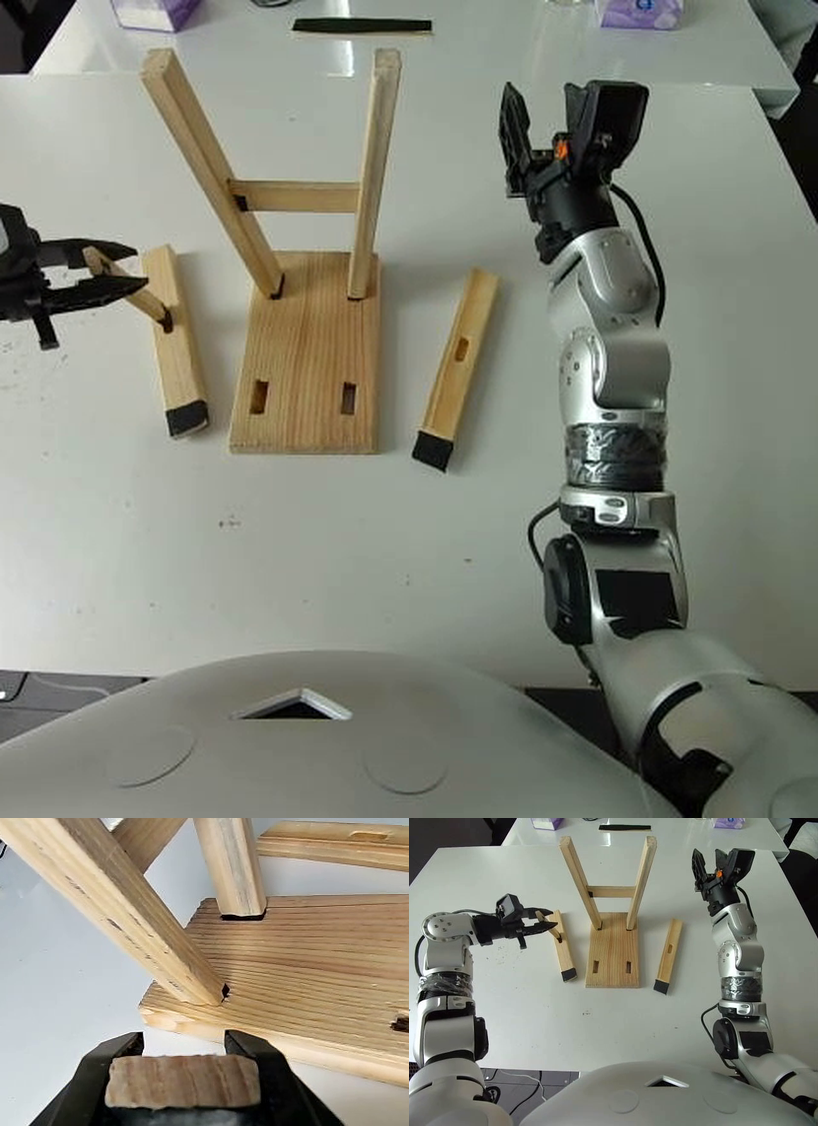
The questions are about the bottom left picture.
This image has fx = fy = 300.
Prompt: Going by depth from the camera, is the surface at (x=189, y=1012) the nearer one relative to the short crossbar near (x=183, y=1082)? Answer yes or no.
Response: no

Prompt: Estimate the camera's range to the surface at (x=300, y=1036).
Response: 0.173 meters

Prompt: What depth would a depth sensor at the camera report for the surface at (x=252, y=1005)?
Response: 0.199 meters

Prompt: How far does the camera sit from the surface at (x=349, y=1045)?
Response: 0.163 meters

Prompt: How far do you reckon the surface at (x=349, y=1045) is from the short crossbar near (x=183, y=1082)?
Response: 0.131 meters

